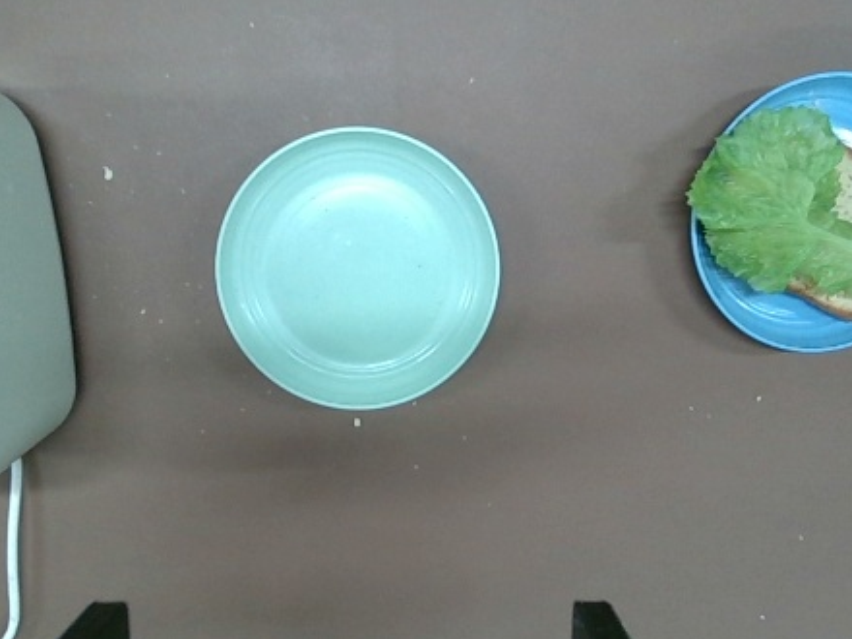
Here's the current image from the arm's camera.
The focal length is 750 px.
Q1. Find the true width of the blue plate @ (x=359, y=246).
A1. 7.8 inches

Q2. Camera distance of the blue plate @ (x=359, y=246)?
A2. 21.4 inches

